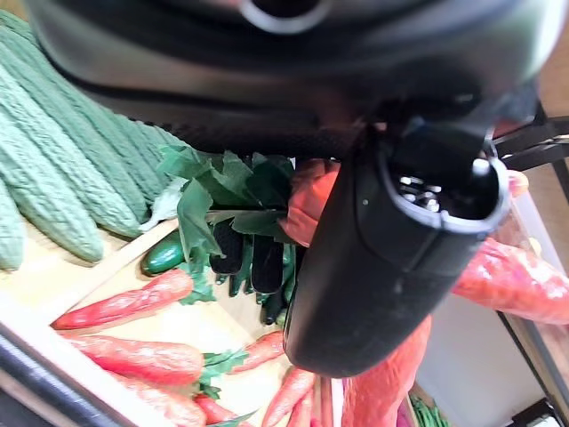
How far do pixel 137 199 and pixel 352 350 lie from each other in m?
0.355

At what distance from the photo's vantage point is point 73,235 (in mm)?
266

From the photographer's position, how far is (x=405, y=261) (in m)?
0.054

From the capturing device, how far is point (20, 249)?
23.1cm

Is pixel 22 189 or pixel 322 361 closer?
pixel 322 361

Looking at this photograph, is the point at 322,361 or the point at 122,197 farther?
the point at 122,197

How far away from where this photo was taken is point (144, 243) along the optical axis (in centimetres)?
31.0

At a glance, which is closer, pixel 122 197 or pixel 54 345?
pixel 54 345

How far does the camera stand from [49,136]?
269 mm

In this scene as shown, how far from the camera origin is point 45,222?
0.255 metres

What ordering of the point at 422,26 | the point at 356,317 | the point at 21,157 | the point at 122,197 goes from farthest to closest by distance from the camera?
the point at 122,197 → the point at 21,157 → the point at 356,317 → the point at 422,26

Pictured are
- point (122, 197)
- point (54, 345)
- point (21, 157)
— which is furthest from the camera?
point (122, 197)

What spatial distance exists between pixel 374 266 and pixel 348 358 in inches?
1.32

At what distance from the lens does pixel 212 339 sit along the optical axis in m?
0.369

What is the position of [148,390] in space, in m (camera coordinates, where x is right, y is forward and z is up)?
(-0.138, 0.247, -0.152)

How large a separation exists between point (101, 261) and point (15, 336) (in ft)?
0.339

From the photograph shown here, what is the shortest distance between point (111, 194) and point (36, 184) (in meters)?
0.066

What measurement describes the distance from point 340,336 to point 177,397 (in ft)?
0.885

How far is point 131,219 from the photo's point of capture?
316 millimetres

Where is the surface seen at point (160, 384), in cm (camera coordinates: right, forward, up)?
(-13.4, 25.9, -15.4)

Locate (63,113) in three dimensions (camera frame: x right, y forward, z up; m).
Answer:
(-0.264, 0.299, 0.124)

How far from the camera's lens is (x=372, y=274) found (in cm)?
5.8

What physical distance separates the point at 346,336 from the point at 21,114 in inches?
14.38
